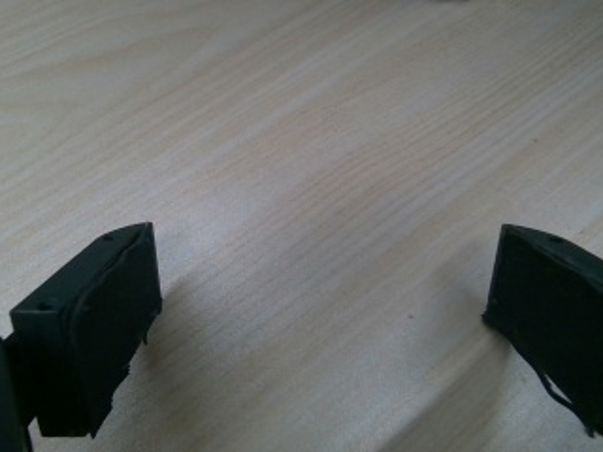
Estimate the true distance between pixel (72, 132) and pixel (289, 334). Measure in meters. about 0.093m
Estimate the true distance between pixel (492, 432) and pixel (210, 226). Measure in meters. about 0.084m
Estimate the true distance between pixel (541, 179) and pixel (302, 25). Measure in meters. about 0.098m
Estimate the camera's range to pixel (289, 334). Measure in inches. about 3.9in
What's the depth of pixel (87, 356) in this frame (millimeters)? about 61mm
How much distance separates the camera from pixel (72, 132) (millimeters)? about 126mm
